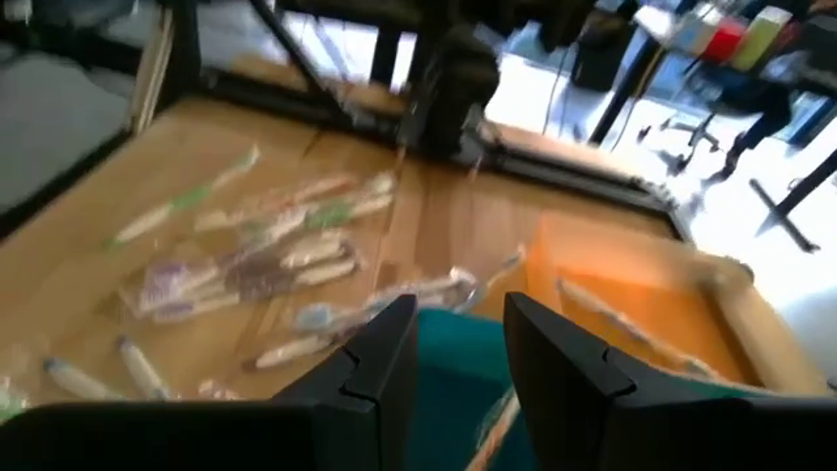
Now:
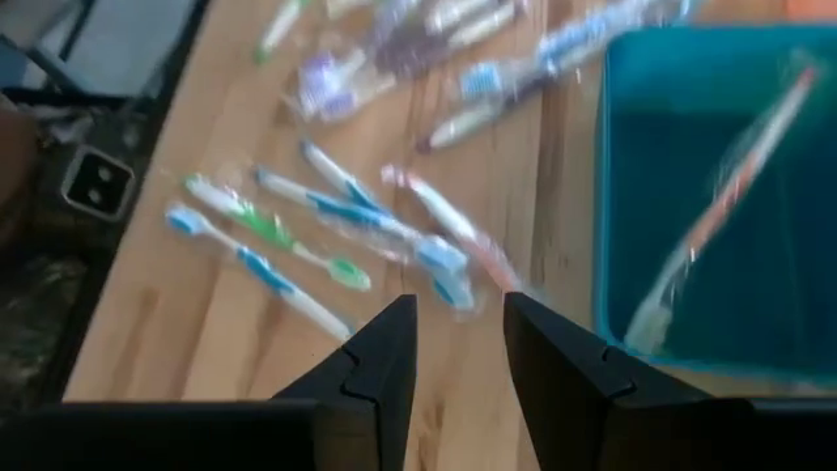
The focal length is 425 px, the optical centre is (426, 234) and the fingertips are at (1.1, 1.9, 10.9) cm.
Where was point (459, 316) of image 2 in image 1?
out of view
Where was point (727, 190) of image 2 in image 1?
[486, 445]
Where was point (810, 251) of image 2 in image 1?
out of view
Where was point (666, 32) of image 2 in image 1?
[451, 315]
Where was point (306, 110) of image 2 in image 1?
[141, 307]
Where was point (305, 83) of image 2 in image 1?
[149, 282]
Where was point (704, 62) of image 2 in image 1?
[475, 341]
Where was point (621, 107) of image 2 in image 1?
[425, 360]
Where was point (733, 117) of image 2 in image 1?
[495, 384]
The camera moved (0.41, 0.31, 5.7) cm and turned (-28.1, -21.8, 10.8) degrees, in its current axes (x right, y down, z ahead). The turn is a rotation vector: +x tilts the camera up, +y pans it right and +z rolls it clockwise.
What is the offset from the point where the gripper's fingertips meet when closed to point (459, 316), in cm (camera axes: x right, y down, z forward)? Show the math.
Match in image 1: out of view, so can't triangulate
Depth: about 26.1 cm
Right of the camera = (x - centre x) * depth / focal length = (459 - 426) * 26.1 / 425 = 2.0 cm
Down from the camera = (y - centre y) * depth / focal length = (316 - 234) * 26.1 / 425 = 5.0 cm
Offset = (right, down, depth) - fingertips = (2.0, 5.0, 26.1) - (1.1, 1.9, 10.9) = (0.9, 3.1, 15.2) cm
Between the fingers? no
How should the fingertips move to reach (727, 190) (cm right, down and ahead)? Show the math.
Match in image 1: (486, 445)
Lens distortion: too large to triangulate
Depth: about 23.1 cm
Right of the camera: about 16.6 cm
Down from the camera: about -2.4 cm
Offset = (right, down, depth) - fingertips = (16.6, -2.4, 23.1) - (1.1, 1.9, 10.9) = (15.5, -4.3, 12.2) cm
Between the fingers? no
